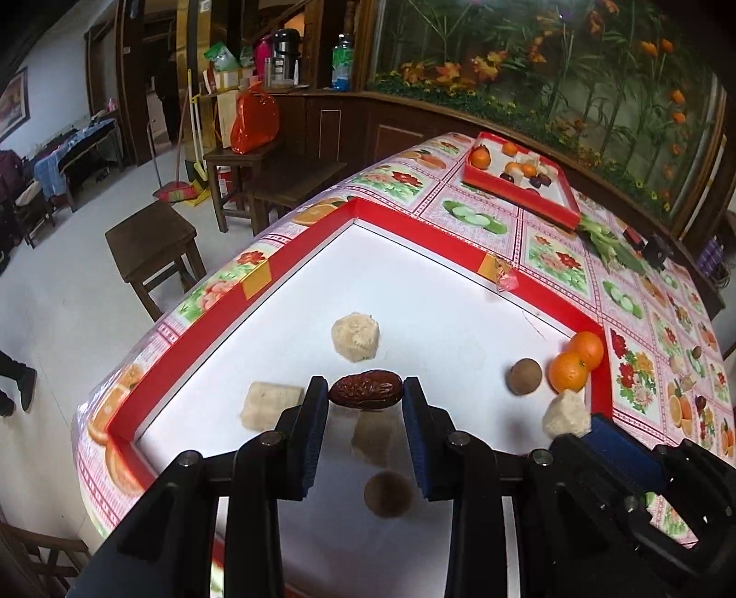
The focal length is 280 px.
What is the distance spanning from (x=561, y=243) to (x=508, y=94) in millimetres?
1012

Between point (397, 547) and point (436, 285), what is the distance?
17.4cm

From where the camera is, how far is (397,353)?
0.165m

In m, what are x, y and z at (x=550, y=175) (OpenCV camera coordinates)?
(0.364, -0.267, 0.420)

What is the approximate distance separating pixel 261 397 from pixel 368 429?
2.18 inches

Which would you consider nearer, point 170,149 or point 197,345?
point 197,345

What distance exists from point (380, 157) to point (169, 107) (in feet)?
9.617

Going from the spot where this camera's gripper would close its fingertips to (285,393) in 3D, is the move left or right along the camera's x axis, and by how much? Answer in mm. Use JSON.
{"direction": "left", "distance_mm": 34}

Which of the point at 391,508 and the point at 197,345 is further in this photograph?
the point at 197,345

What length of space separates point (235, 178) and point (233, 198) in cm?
11.5

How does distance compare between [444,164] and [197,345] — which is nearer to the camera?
[197,345]

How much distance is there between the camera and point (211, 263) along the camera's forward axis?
119.2cm

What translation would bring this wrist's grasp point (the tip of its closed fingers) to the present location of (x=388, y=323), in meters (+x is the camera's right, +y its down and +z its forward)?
(0.016, -0.027, 0.048)

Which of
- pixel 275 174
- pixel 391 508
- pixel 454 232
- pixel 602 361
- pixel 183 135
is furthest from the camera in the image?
pixel 183 135

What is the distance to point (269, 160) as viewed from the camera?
1.046m

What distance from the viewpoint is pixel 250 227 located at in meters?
1.369

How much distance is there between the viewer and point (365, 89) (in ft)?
3.291

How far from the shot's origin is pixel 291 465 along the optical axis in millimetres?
69

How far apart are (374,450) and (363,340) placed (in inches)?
2.23

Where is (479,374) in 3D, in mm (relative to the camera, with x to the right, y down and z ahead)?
(71, 39, 163)

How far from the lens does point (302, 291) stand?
18.6 cm

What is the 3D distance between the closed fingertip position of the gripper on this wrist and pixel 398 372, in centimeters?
3.3

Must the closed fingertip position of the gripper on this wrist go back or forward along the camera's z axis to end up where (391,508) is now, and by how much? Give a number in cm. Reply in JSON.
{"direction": "back", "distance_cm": 2.1}

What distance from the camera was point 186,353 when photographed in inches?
5.10

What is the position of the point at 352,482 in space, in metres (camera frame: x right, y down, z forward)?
(-0.006, 0.080, 0.116)

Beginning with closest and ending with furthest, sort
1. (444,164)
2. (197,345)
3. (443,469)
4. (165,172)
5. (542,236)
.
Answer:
(443,469) → (197,345) → (542,236) → (444,164) → (165,172)

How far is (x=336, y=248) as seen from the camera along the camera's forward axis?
0.219 m
